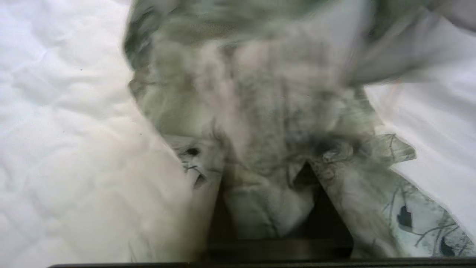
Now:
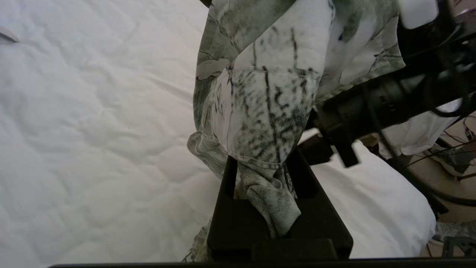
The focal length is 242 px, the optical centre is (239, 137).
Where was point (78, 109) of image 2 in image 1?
[7, 57]
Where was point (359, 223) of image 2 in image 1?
[459, 151]
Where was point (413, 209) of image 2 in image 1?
out of view
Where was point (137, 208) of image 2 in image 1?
[106, 181]
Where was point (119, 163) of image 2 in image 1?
[73, 122]
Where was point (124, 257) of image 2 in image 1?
[96, 251]
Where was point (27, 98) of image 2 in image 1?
out of view
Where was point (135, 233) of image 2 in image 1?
[108, 216]
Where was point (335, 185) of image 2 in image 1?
[410, 96]
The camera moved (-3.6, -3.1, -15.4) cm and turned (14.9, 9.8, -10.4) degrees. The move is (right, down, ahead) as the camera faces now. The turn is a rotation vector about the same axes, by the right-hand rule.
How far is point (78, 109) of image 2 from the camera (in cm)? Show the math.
Same point in image 1: (7, 57)
Lens distortion: small
Corrected for the turn = (7, 57) rotated by (-14.9, -9.8, 10.4) degrees = (-47, 66)
Parallax in x = -47 − 78 = -125 px
Pixels from centre = -47 − 239 = -286 px
Depth = (focal length × move right − pixels from centre × move ahead) / parallax = (242 × (-3.6) − (-286) × (-15.4)) / (-125) = (-871.2 − 4404.4) / (-125) = -5275.6 / (-125) = 42.2 cm
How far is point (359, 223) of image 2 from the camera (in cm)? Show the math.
Same point in image 1: (459, 151)
Lens distortion: small
Corrected for the turn = (459, 151) rotated by (-14.9, -9.8, 10.4) degrees = (393, 245)
Parallax in x = 393 − 359 = 34 px
Pixels from centre = 393 − 239 = 154 px
Depth = (focal length × move right − pixels from centre × move ahead) / parallax = (242 × (-3.6) − 154 × (-15.4)) / 34 = (-871.2 − (-2371.6)) / 34 = 1500.4 / 34 = 44.1 cm
